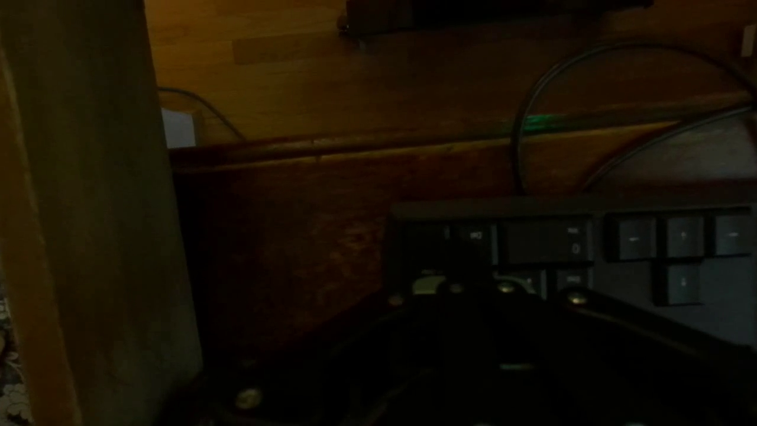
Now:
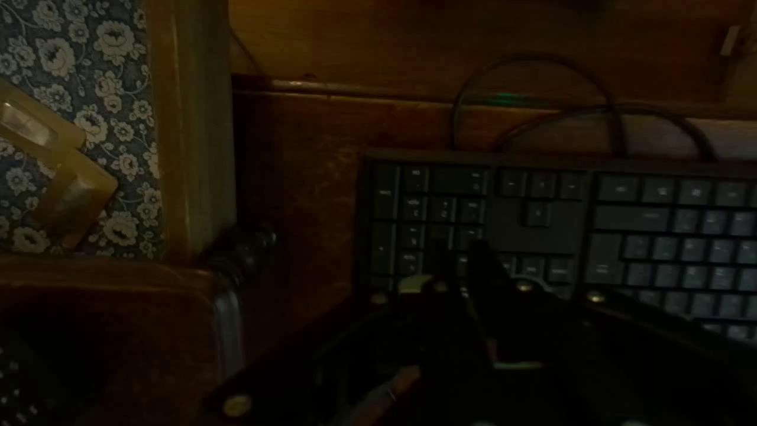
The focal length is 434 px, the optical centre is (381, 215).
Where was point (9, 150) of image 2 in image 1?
out of view
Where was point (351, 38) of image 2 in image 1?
[345, 105]
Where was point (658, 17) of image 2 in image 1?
[663, 31]
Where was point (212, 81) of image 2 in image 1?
[125, 159]
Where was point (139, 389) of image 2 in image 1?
out of view
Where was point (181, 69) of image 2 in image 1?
[35, 142]
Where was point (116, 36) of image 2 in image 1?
out of view
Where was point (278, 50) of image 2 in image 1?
[272, 129]
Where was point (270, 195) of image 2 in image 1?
[252, 315]
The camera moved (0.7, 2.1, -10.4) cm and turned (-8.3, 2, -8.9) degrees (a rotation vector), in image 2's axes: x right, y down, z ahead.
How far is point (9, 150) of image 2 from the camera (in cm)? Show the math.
Same point in image 1: out of view, so can't triangulate
Depth ≈ 27.4 cm
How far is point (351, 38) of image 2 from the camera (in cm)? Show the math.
Same point in image 1: (345, 105)
Lens distortion: small
With the camera's turn undone = (345, 105) rotated by (8.3, -2, 8.9) degrees = (351, 29)
Disparity in y = 29 - 38 = -9 px, too small to triangulate
Depth ≈ 112.1 cm
